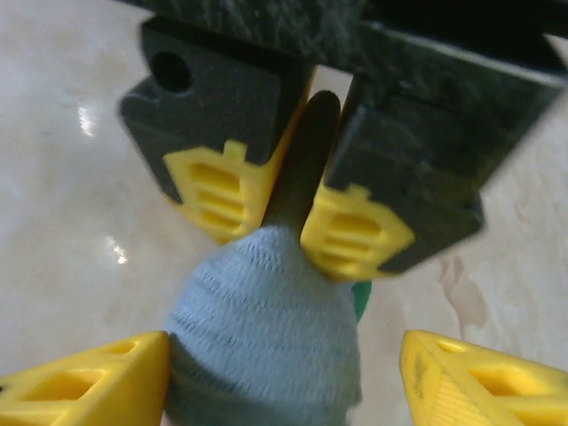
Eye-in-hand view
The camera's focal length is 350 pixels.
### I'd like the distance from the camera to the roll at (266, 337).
Approximately 0.081 metres.

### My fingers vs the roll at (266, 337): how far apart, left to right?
Left by 0.005 metres.

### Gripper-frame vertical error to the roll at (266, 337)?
Up by 0.012 metres.

